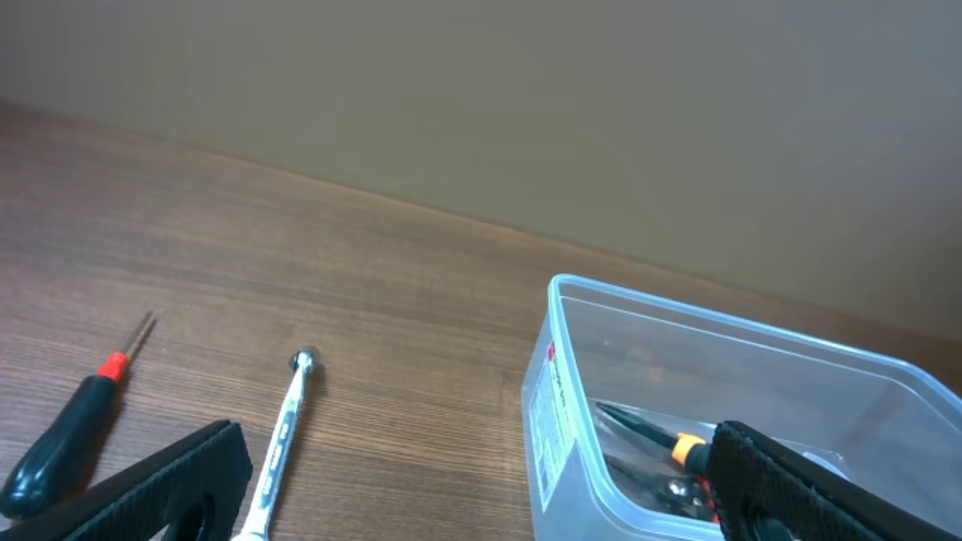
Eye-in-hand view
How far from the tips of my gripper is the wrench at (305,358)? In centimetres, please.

24.6 centimeters

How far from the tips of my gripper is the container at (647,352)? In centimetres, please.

30.0 centimeters

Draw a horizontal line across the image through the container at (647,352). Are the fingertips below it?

yes

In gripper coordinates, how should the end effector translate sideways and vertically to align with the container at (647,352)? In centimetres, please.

right 12.4 centimeters and down 14.4 centimeters

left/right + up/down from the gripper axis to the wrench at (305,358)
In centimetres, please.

left 11.4 centimeters and down 11.5 centimeters

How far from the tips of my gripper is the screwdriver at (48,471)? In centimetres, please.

23.4 centimeters

